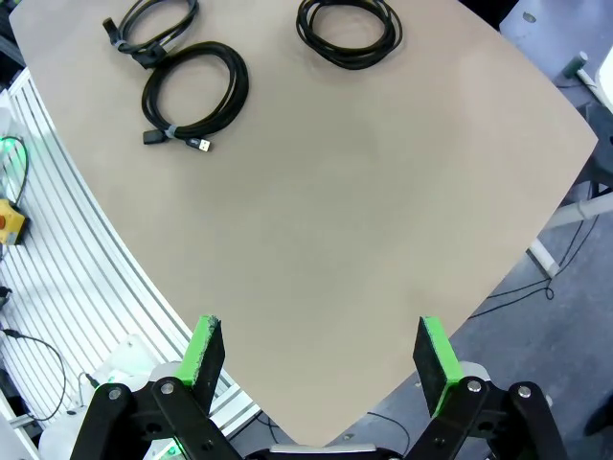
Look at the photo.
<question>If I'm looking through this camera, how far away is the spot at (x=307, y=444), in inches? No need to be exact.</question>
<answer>I'd estimate 14 in.</answer>
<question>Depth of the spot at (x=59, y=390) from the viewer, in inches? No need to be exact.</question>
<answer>Close to 22 in.</answer>
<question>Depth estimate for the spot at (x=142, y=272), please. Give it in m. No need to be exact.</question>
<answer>That's 0.56 m.</answer>
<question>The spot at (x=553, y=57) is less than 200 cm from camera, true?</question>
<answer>Yep.</answer>
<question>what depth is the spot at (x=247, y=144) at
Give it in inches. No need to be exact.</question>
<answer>The spot at (x=247, y=144) sits about 16 in away.</answer>
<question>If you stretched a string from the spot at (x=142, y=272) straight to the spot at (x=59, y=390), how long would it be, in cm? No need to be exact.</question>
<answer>Somewhere around 35 cm.</answer>
